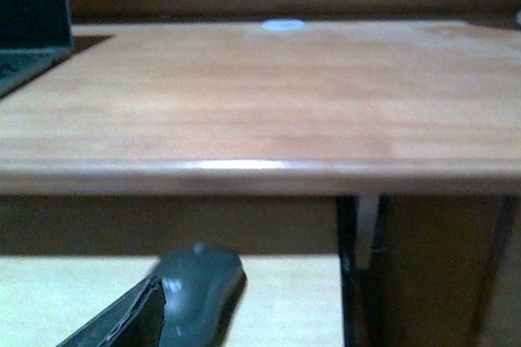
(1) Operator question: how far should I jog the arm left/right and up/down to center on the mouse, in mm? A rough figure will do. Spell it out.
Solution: left by seventy-three millimetres; down by one hundred seventeen millimetres
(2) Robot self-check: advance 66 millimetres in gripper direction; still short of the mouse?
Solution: yep
